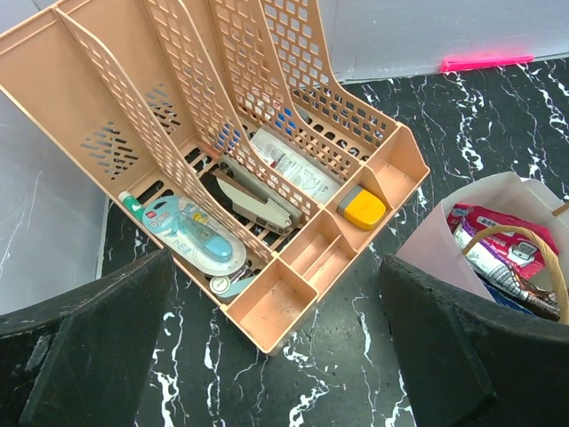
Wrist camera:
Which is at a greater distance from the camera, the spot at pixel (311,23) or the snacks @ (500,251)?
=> The spot at pixel (311,23)
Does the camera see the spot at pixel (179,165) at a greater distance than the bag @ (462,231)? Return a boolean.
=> True
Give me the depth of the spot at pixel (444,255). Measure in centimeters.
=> 28.6 centimeters
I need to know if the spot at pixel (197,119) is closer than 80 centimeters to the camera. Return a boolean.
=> True
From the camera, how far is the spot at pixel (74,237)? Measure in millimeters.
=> 476 millimeters
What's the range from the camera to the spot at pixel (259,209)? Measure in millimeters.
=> 468 millimeters
